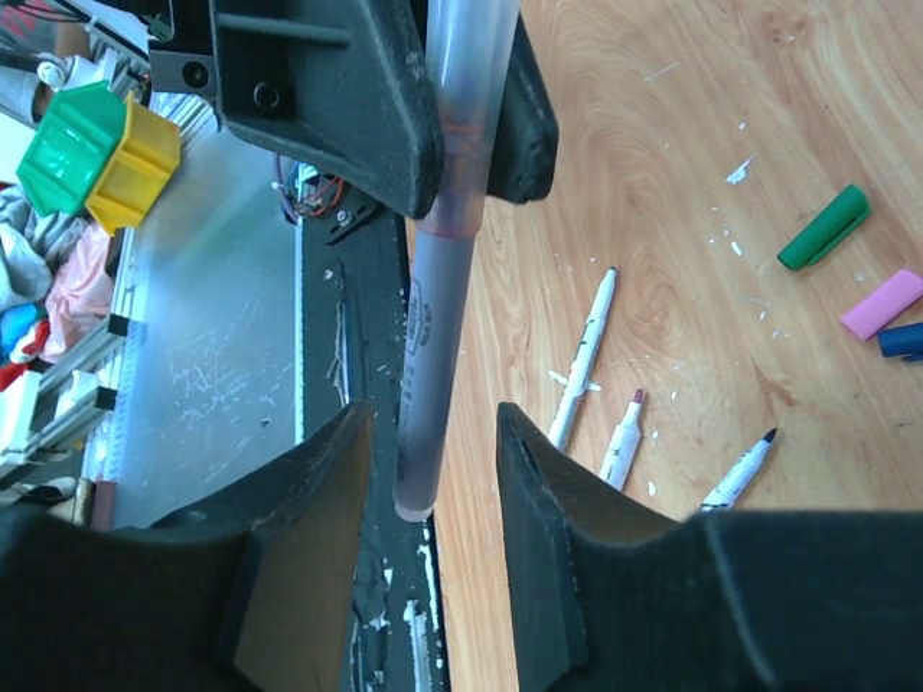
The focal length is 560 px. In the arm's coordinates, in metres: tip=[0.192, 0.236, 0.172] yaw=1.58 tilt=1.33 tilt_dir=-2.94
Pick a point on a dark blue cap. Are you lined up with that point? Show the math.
Dark blue cap: pixel (902, 339)
Spot straight below the gripper: (647, 487)
Gap right in the picture ≈ 0.111 m
Gap up in the picture ≈ 0.044 m
Picture right, in the arm's axes = (cos(yaw), sin(yaw)) = (cos(1.58), sin(1.58)) = (-0.009, 1.000)
Picture up, in the arm's axes = (-sin(yaw), cos(yaw)) = (-1.000, -0.009)
Move = gap right × picture right + gap up × picture up = 0.111 × (-0.009, 1.000) + 0.044 × (-1.000, -0.009) = (-0.045, 0.111) m
Target = tip + move = (0.192, 0.236) + (-0.045, 0.111) = (0.147, 0.347) m
Distance to move = √((-0.045)² + 0.111²) = 0.120 m
Lined up (within 0.02 m)? 0.120 ≥ 0.02, so no
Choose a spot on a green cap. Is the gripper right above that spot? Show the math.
Green cap: pixel (847, 209)
Spot straight below the gripper: (647, 487)
Gap right in the picture ≈ 0.108 m
Gap up in the picture ≈ 0.106 m
Picture right, in the arm's axes = (cos(yaw), sin(yaw)) = (cos(1.58), sin(1.58)) = (-0.009, 1.000)
Picture up, in the arm's axes = (-sin(yaw), cos(yaw)) = (-1.000, -0.009)
Move = gap right × picture right + gap up × picture up = 0.108 × (-0.009, 1.000) + 0.106 × (-1.000, -0.009) = (-0.107, 0.107) m
Target = tip + move = (0.192, 0.236) + (-0.107, 0.107) = (0.085, 0.343) m
Distance to move = √((-0.107)² + 0.107²) = 0.151 m
Lined up (within 0.02 m)? 0.151 ≥ 0.02, so no
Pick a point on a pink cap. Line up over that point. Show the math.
Pink cap: pixel (902, 289)
Spot straight below the gripper: (647, 487)
Gap right in the picture ≈ 0.117 m
Gap up in the picture ≈ 0.065 m
Picture right, in the arm's axes = (cos(yaw), sin(yaw)) = (cos(1.58), sin(1.58)) = (-0.009, 1.000)
Picture up, in the arm's axes = (-sin(yaw), cos(yaw)) = (-1.000, -0.009)
Move = gap right × picture right + gap up × picture up = 0.117 × (-0.009, 1.000) + 0.065 × (-1.000, -0.009) = (-0.066, 0.116) m
Target = tip + move = (0.192, 0.236) + (-0.066, 0.116) = (0.126, 0.352) m
Distance to move = √((-0.066)² + 0.116²) = 0.133 m
Already lined up (within 0.02 m)? 0.133 ≥ 0.02, so no
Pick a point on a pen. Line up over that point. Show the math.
Pen: pixel (594, 327)
Spot straight below the gripper: (647, 487)
Gap right in the picture ≈ -0.015 m
Gap up in the picture ≈ 0.085 m
Picture right, in the arm's axes = (cos(yaw), sin(yaw)) = (cos(1.58), sin(1.58)) = (-0.009, 1.000)
Picture up, in the arm's axes = (-sin(yaw), cos(yaw)) = (-1.000, -0.009)
Move = gap right × picture right + gap up × picture up = -0.015 × (-0.009, 1.000) + 0.085 × (-1.000, -0.009) = (-0.085, -0.016) m
Target = tip + move = (0.192, 0.236) + (-0.085, -0.016) = (0.107, 0.220) m
Distance to move = √((-0.085)² + (-0.016)²) = 0.086 m
Already lined up (within 0.02 m)? 0.086 ≥ 0.02, so no
